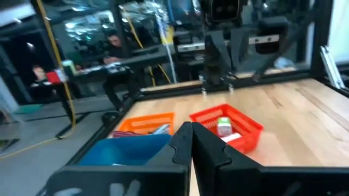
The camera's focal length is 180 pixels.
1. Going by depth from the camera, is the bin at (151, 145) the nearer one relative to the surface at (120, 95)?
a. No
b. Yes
b. Yes
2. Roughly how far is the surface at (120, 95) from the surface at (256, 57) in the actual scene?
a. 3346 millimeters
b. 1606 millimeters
a. 3346 millimeters
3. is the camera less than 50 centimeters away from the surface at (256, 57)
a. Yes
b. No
a. Yes
